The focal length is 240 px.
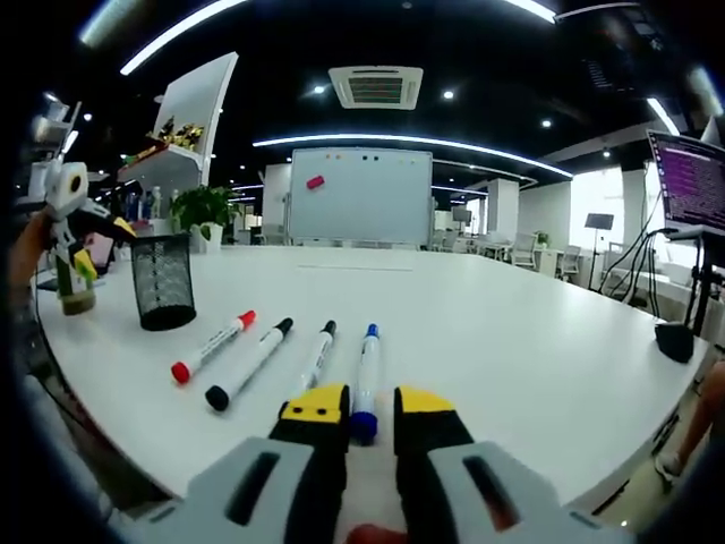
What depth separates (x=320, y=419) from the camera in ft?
0.228

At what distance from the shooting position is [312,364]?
14.5cm

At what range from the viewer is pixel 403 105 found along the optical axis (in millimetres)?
2468

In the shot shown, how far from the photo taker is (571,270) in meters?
3.426

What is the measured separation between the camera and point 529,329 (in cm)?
23.5

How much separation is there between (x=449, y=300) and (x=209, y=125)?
154.5 cm

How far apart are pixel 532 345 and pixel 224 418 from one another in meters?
0.263

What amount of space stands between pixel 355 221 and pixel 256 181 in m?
4.814

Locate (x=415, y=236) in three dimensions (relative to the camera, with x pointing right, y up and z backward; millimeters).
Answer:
(243, 220, -1442)

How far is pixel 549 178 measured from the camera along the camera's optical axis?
4.628 metres

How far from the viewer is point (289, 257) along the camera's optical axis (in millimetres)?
765

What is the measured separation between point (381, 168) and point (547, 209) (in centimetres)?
576.6

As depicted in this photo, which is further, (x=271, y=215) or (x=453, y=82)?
(x=271, y=215)

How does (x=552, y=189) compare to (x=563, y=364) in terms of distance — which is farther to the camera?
(x=552, y=189)

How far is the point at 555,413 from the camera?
3.88 inches

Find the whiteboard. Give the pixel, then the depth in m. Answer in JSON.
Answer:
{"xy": [360, 193], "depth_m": 1.393}

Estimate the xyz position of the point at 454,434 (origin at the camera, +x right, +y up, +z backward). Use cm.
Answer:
(2.7, -5.5, -6.4)

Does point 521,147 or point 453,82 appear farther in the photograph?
point 521,147

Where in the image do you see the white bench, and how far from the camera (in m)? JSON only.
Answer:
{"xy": [532, 340], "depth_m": 0.205}
